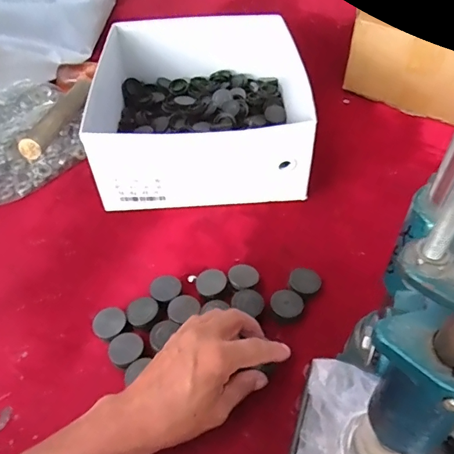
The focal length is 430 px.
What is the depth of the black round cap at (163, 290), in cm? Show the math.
Endpoints: (149, 289), (182, 289)
True size ≈ 3.5 cm
Apparent size = 182 - 149 = 33 px
Distance from the camera = focal length · true size / apparent size = 430 · 3.5 / 33 = 45.6 cm
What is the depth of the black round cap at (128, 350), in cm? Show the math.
Endpoints: (124, 332), (124, 368)
True size ≈ 3.5 cm
Apparent size = 368 - 332 = 36 px
Distance from the camera = focal length · true size / apparent size = 430 · 3.5 / 36 = 41.8 cm
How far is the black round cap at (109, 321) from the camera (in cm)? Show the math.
Endpoints: (91, 323), (126, 323)
True size ≈ 3.4 cm
Apparent size = 126 - 91 = 35 px
Distance from the camera = focal length · true size / apparent size = 430 · 3.4 / 35 = 41.8 cm
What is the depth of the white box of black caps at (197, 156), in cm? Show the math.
Endpoints: (81, 118), (317, 118)
True size ≈ 34.2 cm
Apparent size = 317 - 81 = 236 px
Distance from the camera = focal length · true size / apparent size = 430 · 34.2 / 236 = 62.3 cm
